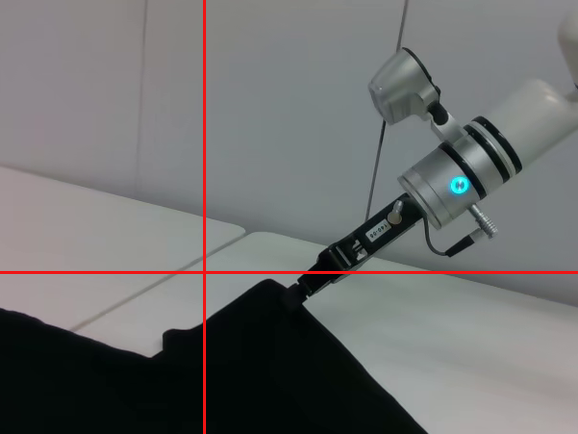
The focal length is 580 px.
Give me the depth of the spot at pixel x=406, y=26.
I'd say 30.7in.
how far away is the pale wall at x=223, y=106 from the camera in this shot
The depth is 34.3in.
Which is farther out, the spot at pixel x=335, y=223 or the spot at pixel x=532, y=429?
The spot at pixel x=335, y=223 is further away.
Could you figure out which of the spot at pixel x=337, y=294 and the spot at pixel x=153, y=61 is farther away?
The more distant is the spot at pixel x=153, y=61.
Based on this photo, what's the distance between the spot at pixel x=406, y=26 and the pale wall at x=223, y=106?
The distance is about 11.1in.
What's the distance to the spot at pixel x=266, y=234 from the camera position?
That's 33.8in.
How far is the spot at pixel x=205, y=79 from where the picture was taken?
Maybe 34.2in.
